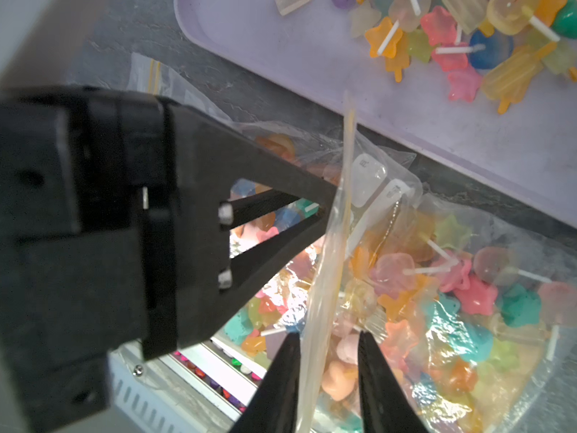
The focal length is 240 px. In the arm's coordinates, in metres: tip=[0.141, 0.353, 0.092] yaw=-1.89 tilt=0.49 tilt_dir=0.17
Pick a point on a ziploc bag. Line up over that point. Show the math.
Ziploc bag: at (465, 307)
Going straight down, the gripper lands at: (348, 297)
Offset right in the image ~ 0.067 m
Offset up in the image ~ -0.003 m
Image right, in the arm's axes = (cos(yaw), sin(yaw)) = (cos(-1.89), sin(-1.89)) = (-0.314, -0.949)
Image up, in the arm's axes = (-sin(yaw), cos(yaw)) = (0.949, -0.314)
Move = offset right * image right + offset up * image up = 0.067 * (-0.314, -0.949) + (-0.003) * (0.949, -0.314) = (-0.024, -0.063) m
Goal = tip + move = (0.141, 0.353) + (-0.024, -0.063) = (0.117, 0.290) m
Distance to move = sqrt((-0.024)**2 + (-0.063)**2) = 0.067 m
Lined up before moving (within 0.02 m)? 0.067 >= 0.02, so no
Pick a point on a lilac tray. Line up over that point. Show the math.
Lilac tray: at (576, 152)
Going straight down, the gripper lands at: (348, 297)
Offset right in the image ~ 0.125 m
Offset up in the image ~ 0.080 m
Image right, in the arm's axes = (cos(yaw), sin(yaw)) = (cos(-1.89), sin(-1.89)) = (-0.314, -0.949)
Image up, in the arm's axes = (-sin(yaw), cos(yaw)) = (0.949, -0.314)
Move = offset right * image right + offset up * image up = 0.125 * (-0.314, -0.949) + 0.080 * (0.949, -0.314) = (0.037, -0.144) m
Goal = tip + move = (0.141, 0.353) + (0.037, -0.144) = (0.178, 0.209) m
Distance to move = sqrt(0.037**2 + (-0.144)**2) = 0.149 m
Lined up before moving (within 0.02 m)? 0.149 >= 0.02, so no
